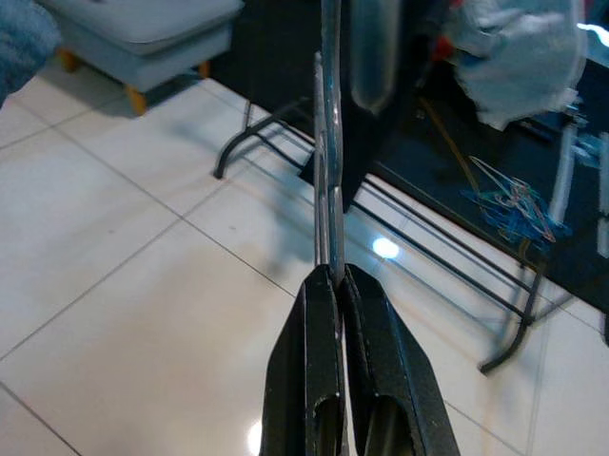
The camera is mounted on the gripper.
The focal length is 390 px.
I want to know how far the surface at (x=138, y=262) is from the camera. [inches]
36.6 in
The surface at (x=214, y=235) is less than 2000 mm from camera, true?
yes
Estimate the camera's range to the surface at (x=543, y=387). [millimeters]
945 mm
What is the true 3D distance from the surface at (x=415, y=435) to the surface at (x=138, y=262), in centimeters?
96.2 cm
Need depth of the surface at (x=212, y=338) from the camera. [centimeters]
86.0 cm
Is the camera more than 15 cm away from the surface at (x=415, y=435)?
no
